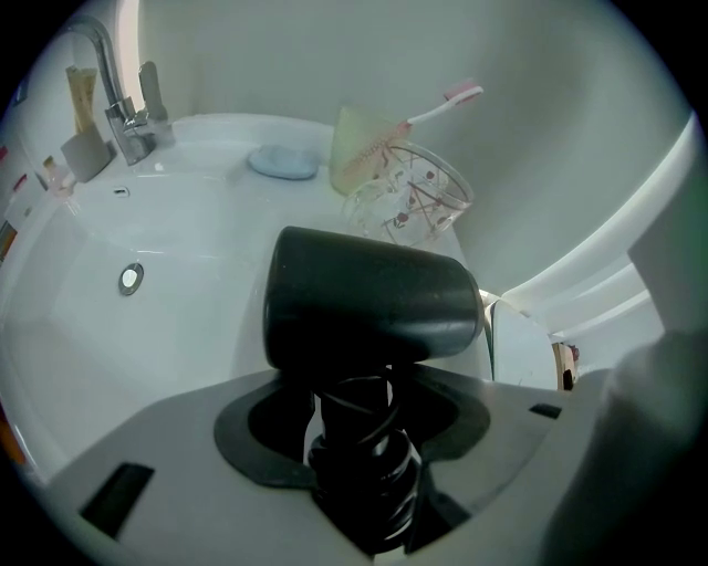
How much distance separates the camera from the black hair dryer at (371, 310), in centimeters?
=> around 7.3 centimeters
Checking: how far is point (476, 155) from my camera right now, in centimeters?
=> around 30.1 centimeters
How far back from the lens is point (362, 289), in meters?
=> around 0.074 meters
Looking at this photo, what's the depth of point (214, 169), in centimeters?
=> around 20.5 centimeters
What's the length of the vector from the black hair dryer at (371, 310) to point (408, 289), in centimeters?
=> around 2.1 centimeters
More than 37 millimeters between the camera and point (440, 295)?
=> yes
